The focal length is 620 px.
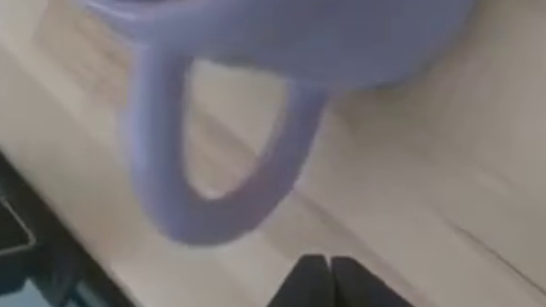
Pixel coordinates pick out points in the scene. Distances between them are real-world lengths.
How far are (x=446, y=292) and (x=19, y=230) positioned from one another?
196mm

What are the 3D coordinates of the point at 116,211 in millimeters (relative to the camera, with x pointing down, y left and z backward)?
(26, 69, -274)

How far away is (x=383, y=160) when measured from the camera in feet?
0.683

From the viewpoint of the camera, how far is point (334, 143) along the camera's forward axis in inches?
8.56

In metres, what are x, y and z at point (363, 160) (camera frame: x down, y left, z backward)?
(0.002, -0.031, -0.212)

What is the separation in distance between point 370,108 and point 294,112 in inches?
1.28

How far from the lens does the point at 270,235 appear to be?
0.760 ft

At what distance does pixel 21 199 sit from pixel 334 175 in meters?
0.167

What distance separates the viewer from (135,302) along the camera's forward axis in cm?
26.9

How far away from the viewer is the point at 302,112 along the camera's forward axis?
192mm

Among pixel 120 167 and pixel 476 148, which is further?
pixel 120 167

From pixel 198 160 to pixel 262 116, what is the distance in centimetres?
3.5

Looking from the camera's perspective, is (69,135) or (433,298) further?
(69,135)

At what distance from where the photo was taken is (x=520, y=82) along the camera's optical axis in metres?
0.185

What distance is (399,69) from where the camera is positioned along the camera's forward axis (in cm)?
18.8

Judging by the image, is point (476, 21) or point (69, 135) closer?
point (476, 21)

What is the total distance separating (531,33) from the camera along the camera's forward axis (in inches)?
7.22

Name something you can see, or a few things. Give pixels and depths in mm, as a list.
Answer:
- handle (213, 177): 245 mm
